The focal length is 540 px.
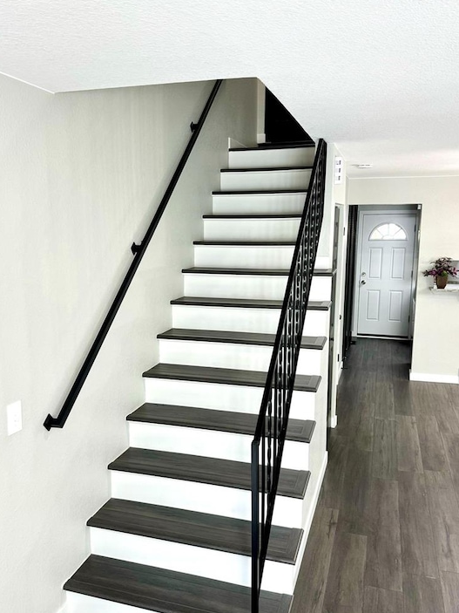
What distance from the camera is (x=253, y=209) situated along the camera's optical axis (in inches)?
176

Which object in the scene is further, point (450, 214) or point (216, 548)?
point (450, 214)

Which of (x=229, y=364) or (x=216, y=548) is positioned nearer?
(x=216, y=548)

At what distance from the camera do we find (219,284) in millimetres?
3892

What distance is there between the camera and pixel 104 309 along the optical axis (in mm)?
2733

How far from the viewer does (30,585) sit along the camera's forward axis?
2.23m

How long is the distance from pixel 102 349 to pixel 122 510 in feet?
2.79

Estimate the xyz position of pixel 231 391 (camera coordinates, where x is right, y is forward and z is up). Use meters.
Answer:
(0.01, 3.15, -0.50)

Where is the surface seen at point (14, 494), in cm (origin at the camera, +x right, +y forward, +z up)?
(-86, 210, -75)

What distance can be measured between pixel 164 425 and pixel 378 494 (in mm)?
1695

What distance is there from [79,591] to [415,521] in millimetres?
2094

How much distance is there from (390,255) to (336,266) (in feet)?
14.5

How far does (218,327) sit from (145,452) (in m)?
1.01

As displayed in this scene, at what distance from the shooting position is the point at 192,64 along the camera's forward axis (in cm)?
179

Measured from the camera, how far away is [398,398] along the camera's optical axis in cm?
591

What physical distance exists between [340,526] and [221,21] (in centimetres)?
293

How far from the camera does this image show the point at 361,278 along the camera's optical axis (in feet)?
29.3

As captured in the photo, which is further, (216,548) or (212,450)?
(212,450)

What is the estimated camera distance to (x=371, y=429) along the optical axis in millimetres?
4962

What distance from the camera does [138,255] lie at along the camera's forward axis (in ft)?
9.83

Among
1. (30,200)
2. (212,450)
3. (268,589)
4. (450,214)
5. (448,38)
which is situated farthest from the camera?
(450,214)

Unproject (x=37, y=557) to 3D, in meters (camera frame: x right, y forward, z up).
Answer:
(-0.82, 2.27, -1.08)

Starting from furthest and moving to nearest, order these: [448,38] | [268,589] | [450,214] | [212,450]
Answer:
[450,214] → [212,450] → [268,589] → [448,38]
